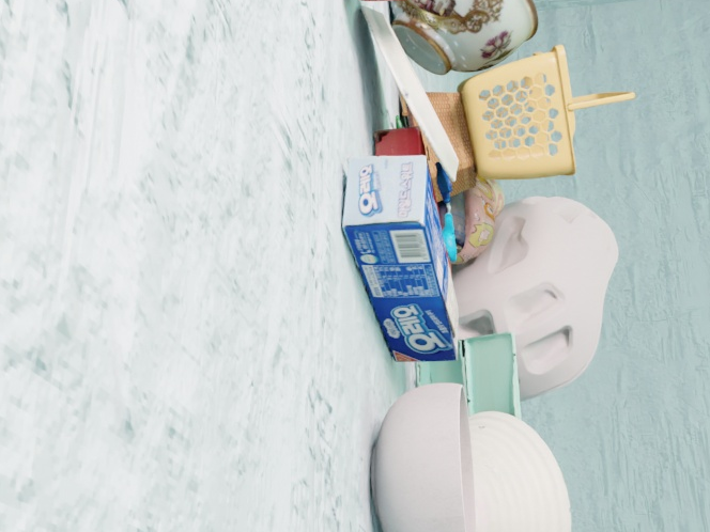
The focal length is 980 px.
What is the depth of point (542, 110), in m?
0.956
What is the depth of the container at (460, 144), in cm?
100.7
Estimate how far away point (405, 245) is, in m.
0.697
